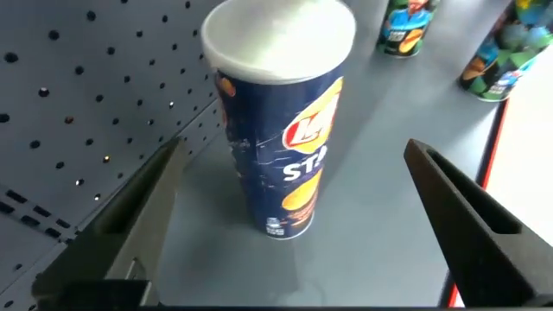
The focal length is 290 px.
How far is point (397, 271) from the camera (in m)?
0.264
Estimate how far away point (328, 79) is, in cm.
13.3
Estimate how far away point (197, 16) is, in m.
0.265
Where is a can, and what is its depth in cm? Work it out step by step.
Location: (409, 13)
Edges: (383, 18), (426, 30)
Apparent size = sqrt((426 - 383)^2 + (30 - 18)^2) = 45 px
Physical size ≈ 6.4 cm
Distance = focal length * physical size / apparent size = 290 * 6.4 / 45 = 41.2 cm
